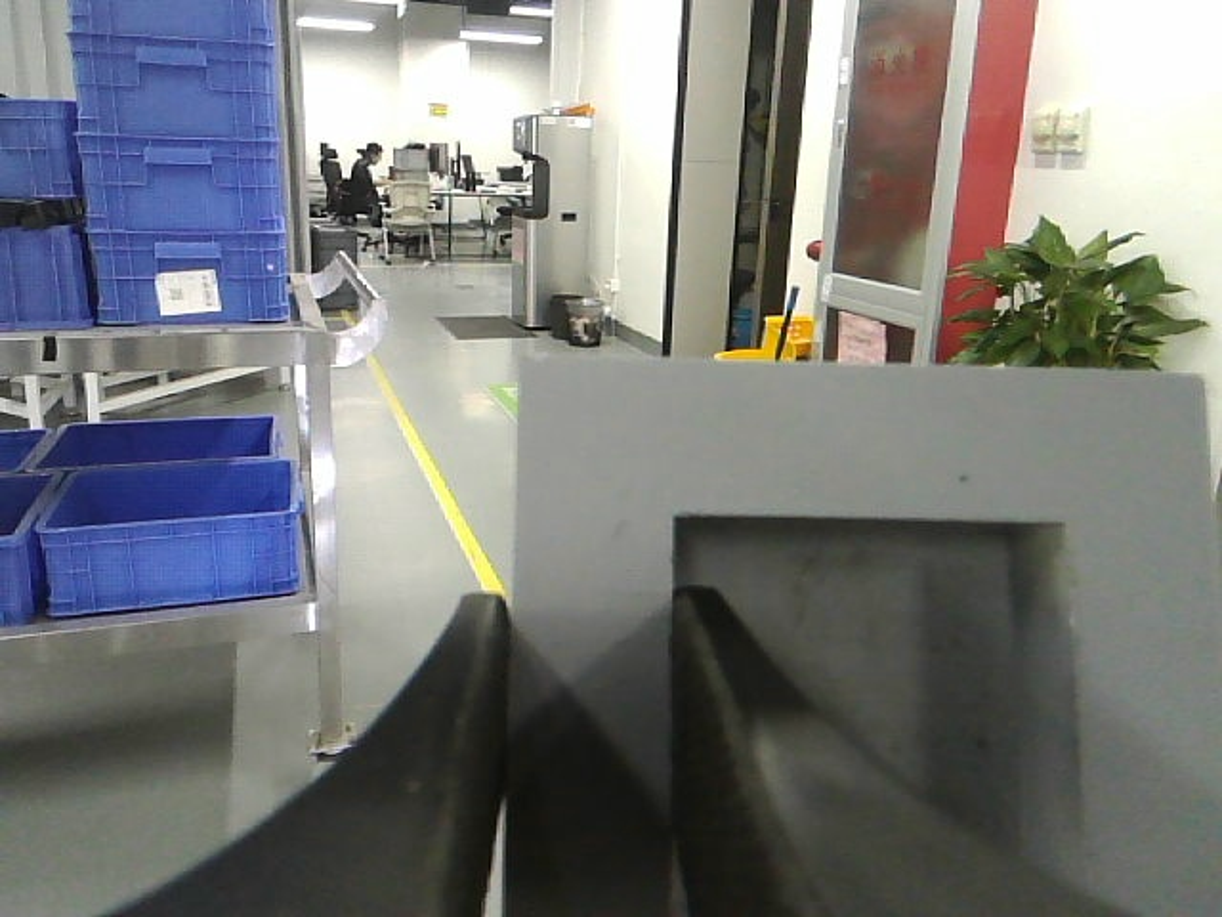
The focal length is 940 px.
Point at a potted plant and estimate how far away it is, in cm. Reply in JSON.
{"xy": [1077, 304], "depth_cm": 237.4}
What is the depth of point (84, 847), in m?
1.601
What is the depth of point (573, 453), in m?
0.111
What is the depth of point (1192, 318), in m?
2.335
